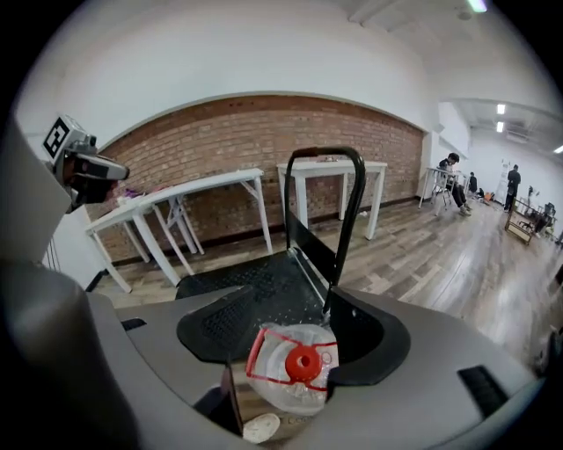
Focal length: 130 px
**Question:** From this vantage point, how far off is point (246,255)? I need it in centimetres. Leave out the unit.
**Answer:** 123.6

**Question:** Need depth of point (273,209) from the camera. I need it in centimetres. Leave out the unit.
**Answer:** 141.7

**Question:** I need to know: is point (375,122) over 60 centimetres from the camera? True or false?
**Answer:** true

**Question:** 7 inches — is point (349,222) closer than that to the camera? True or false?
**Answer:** false

